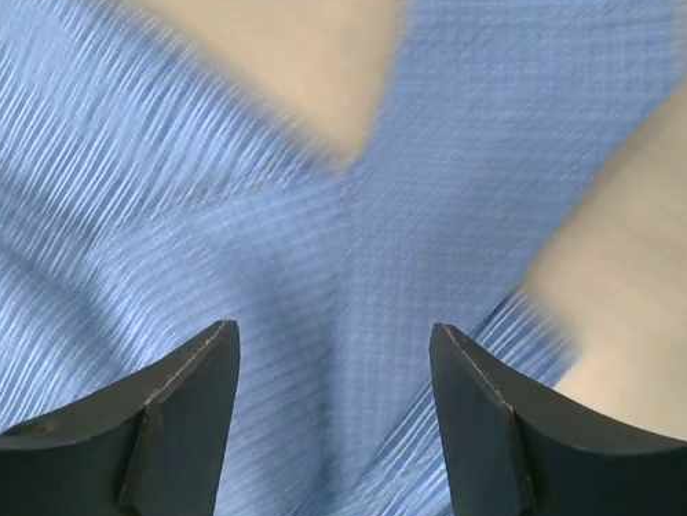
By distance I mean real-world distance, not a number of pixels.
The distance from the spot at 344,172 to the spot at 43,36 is 0.199 m.
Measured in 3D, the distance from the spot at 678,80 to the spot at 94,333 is 0.329 m.
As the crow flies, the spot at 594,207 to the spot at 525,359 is 0.080 m.
